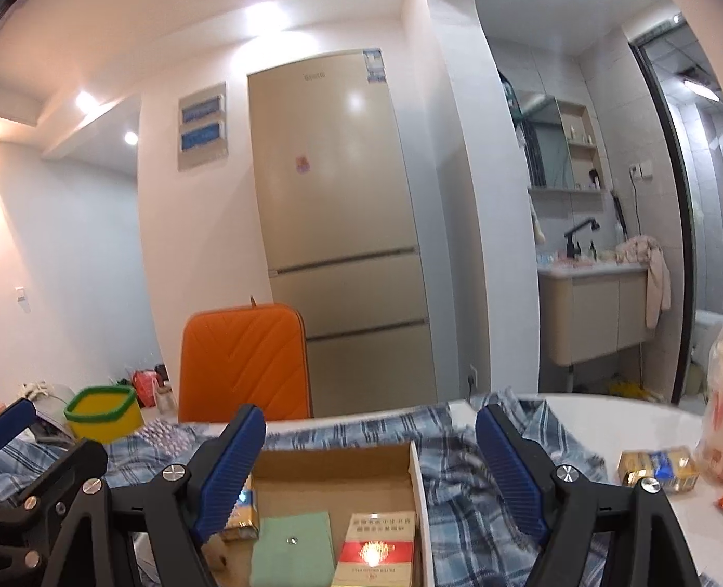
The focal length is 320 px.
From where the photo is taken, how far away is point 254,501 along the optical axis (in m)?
0.260

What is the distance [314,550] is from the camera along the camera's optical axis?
201mm

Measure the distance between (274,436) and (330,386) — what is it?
0.704 metres

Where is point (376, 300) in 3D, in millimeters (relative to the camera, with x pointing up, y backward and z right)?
(-24, -1084, 51)

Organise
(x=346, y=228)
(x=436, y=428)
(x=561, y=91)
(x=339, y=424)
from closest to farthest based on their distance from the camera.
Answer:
1. (x=436, y=428)
2. (x=339, y=424)
3. (x=346, y=228)
4. (x=561, y=91)

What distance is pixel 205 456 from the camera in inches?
2.96

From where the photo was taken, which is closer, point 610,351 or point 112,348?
point 610,351

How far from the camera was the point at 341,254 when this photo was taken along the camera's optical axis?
106.9 cm

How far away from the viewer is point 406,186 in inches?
41.38

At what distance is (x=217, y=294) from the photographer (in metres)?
1.594

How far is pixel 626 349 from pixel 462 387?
3.986ft

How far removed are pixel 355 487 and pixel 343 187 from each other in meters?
0.946

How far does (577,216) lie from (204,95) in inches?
91.55

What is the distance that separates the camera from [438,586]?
0.154 meters

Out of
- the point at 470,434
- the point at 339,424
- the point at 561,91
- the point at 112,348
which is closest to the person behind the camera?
the point at 470,434

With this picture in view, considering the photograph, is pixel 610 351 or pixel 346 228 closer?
pixel 346 228

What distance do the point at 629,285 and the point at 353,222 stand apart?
133.5cm

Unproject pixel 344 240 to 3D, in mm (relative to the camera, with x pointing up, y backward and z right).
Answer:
(179, -1064, -58)

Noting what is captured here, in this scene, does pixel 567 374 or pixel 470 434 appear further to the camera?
pixel 567 374

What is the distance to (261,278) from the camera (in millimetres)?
1587

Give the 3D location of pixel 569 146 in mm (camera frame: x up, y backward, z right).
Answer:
(932, -1486, 1245)

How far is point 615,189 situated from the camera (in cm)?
150.2

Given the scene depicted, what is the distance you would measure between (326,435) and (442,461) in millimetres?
173
